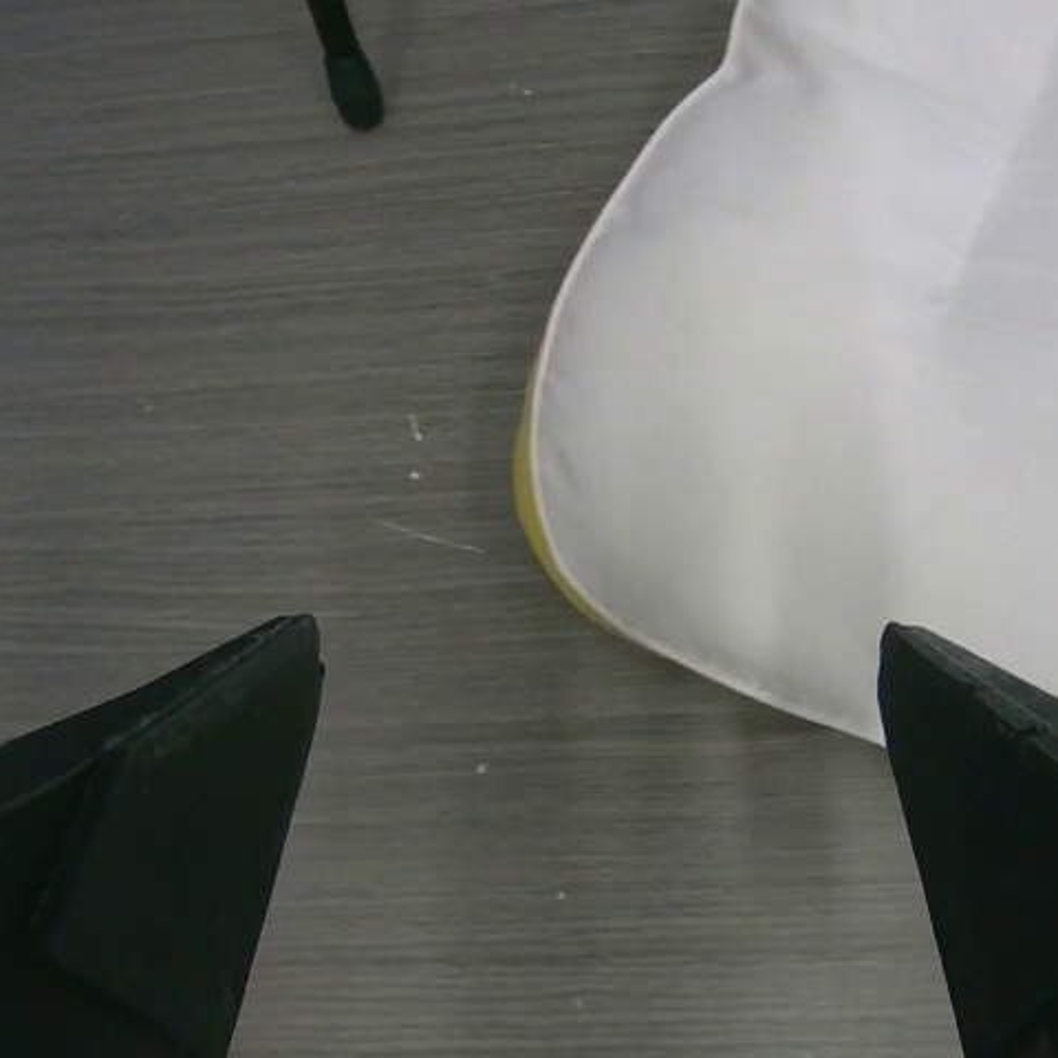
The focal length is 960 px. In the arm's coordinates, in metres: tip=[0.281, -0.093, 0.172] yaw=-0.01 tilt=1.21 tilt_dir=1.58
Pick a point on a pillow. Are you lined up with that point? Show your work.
Pillow: at (1043, 362)
Spot straight below the gripper: (631, 755)
Error right in the image ~ 0.104 m
Error up in the image ~ 0.083 m
Image right, in the arm's axes = (cos(yaw), sin(yaw)) = (cos(-0.01), sin(-0.01)) = (1.000, -0.010)
Image up, in the arm's axes = (-sin(yaw), cos(yaw)) = (0.010, 1.000)
Move = error right * image right + error up * image up = 0.104 * (1.000, -0.010) + 0.083 * (0.010, 1.000) = (0.105, 0.082) m
Goal = tip + move = (0.281, -0.093) + (0.105, 0.082) = (0.386, -0.011) m
Length of the move = sqrt(0.105**2 + 0.082**2) = 0.133 m
Lined up (within 0.02 m)? 0.133 >= 0.02, so no
